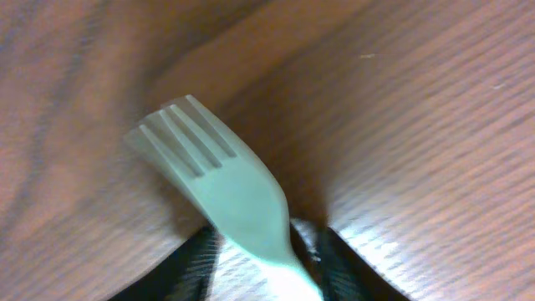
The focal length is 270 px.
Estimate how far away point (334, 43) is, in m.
0.076
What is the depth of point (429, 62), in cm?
7.7
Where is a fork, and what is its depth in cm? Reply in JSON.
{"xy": [182, 139], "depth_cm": 8.5}
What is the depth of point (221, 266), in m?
0.098
